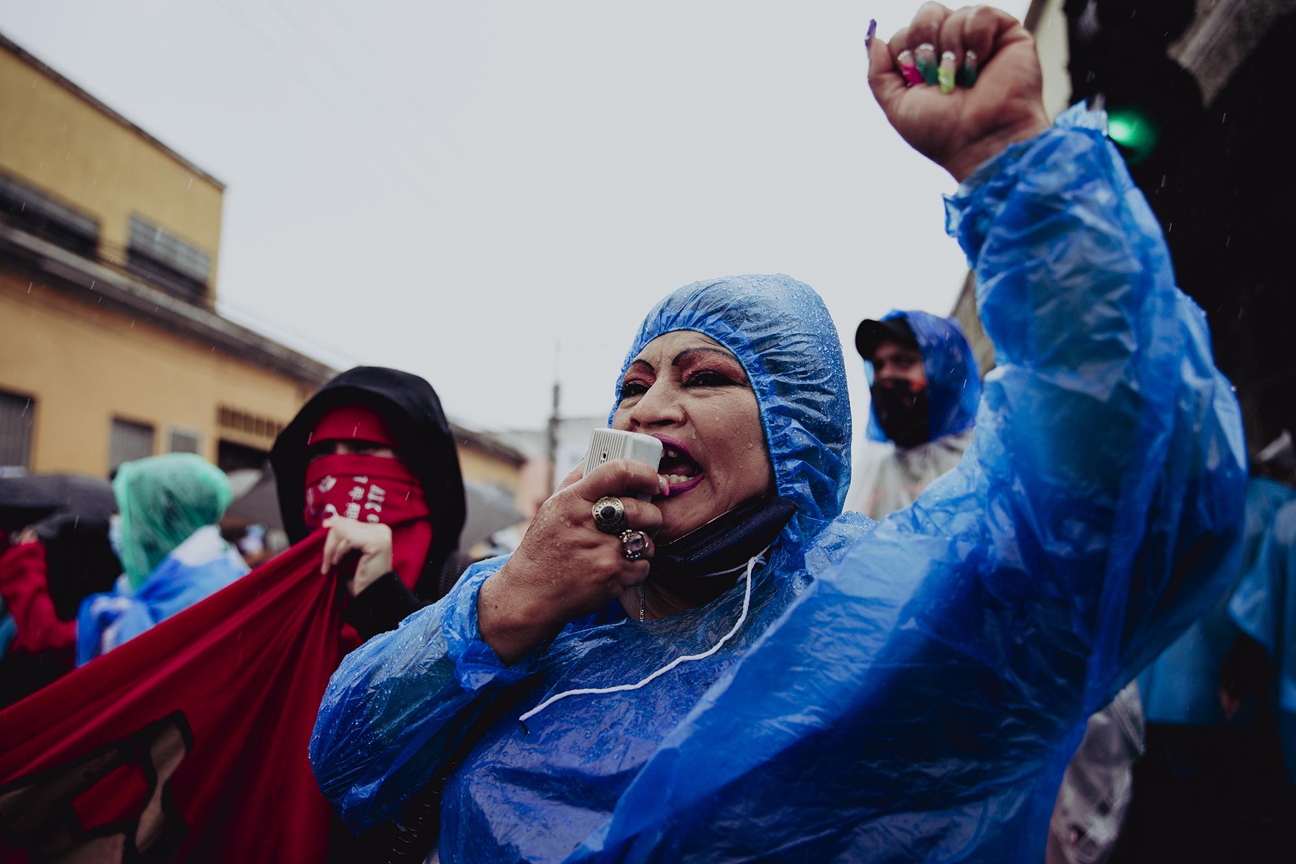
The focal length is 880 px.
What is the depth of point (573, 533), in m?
0.707
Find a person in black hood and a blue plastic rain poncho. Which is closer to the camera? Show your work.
Person in black hood: at (376, 490), depth: about 119.5 cm
Blue plastic rain poncho: at (601, 650), depth: about 79.6 cm
Depths: 79.6 < 119.5
Closer to the camera: blue plastic rain poncho
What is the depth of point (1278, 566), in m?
1.387
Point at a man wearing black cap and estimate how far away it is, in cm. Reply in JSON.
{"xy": [911, 408], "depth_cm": 162.9}
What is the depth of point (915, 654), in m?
0.615
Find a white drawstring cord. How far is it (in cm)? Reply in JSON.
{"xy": [667, 665], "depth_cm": 73.6}
